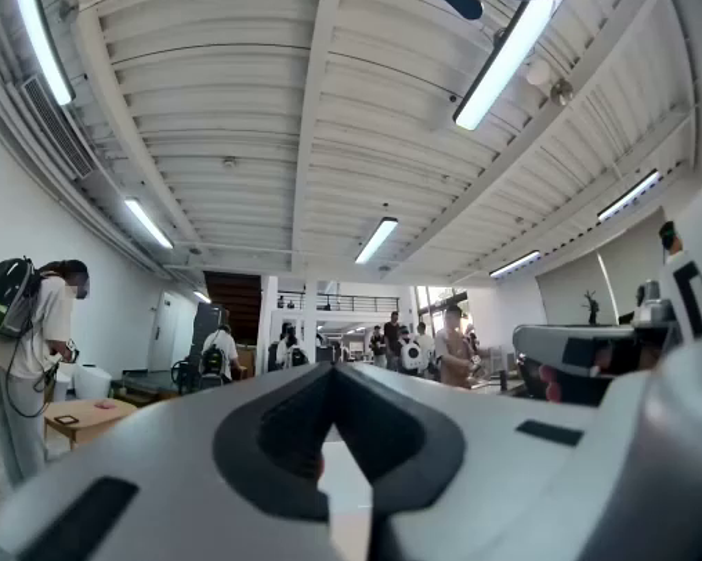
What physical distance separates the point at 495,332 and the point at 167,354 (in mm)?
8459

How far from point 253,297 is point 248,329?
2.559ft

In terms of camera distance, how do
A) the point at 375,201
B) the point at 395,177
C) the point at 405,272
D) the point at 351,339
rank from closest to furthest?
1. the point at 395,177
2. the point at 375,201
3. the point at 405,272
4. the point at 351,339

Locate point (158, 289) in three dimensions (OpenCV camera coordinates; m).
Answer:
(-4.329, 0.302, 3.622)

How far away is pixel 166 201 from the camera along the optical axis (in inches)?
70.45

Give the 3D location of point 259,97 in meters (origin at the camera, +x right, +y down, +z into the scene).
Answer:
(-0.648, -1.325, 1.092)

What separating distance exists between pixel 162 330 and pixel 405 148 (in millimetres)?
5937

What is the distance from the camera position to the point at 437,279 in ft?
15.43

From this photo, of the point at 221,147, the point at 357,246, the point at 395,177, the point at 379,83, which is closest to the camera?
the point at 379,83

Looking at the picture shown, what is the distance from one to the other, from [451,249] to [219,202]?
3730 mm

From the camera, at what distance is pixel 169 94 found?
0.86m

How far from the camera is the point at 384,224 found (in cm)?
227.7

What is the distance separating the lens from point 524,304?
4.41m

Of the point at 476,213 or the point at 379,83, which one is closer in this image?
the point at 379,83

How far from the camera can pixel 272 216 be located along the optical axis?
250.2cm

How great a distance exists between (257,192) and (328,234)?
119.3cm

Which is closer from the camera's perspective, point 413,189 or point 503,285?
point 413,189

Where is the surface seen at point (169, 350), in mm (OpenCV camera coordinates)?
(-4516, 1888, 4078)

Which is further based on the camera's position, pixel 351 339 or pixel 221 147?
pixel 351 339

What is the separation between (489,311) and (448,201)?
14.274 feet

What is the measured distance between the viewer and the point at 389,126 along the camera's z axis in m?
1.43

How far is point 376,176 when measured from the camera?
1959 mm

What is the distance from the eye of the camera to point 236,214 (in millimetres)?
2396
